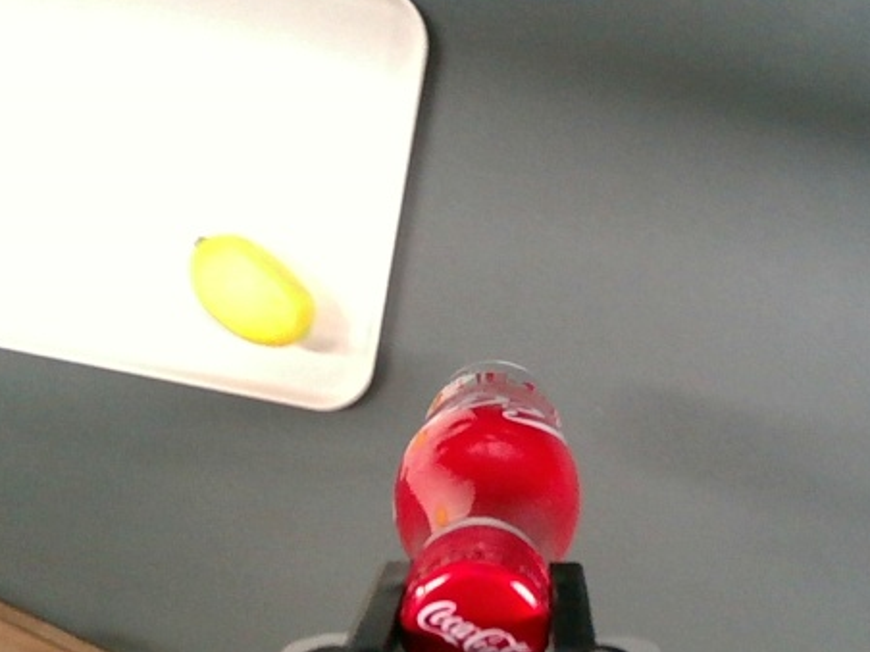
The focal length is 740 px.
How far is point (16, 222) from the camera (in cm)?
47.4
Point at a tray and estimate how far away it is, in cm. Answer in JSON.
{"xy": [118, 97], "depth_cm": 45.9}
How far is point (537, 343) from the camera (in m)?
0.489
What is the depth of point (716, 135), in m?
0.462
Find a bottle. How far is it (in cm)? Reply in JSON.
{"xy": [486, 487], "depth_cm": 16.7}
